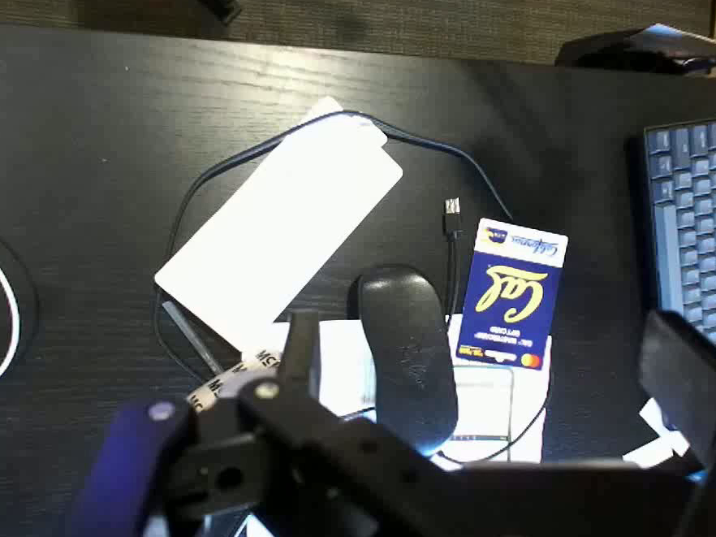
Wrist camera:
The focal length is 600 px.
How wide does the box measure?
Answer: Around 9.5 cm
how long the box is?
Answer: Around 21.9 cm
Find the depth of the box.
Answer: Around 50.0 cm
